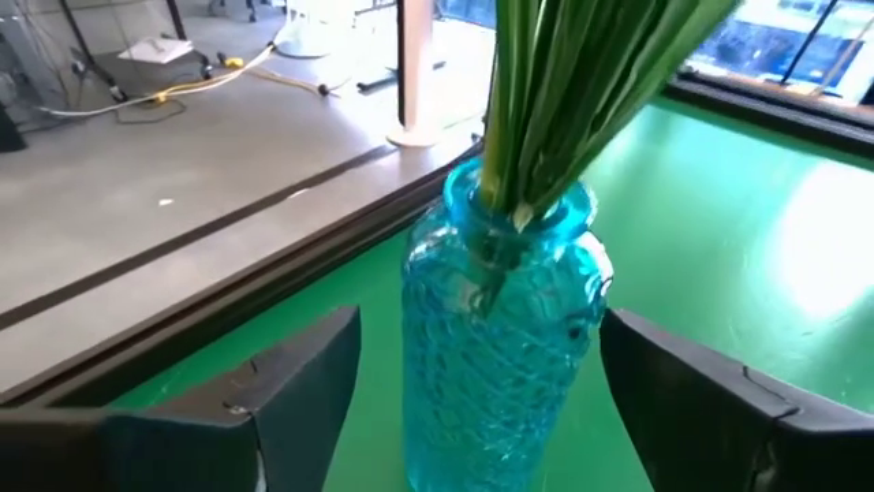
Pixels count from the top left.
Question: State the lateral offset of the blue vase at (505, 286) with respect to the gripper tips.
Answer: Right by 0.4 centimetres

Question: From the camera, how far is the blue vase at (505, 286)?
Answer: 9.8 centimetres

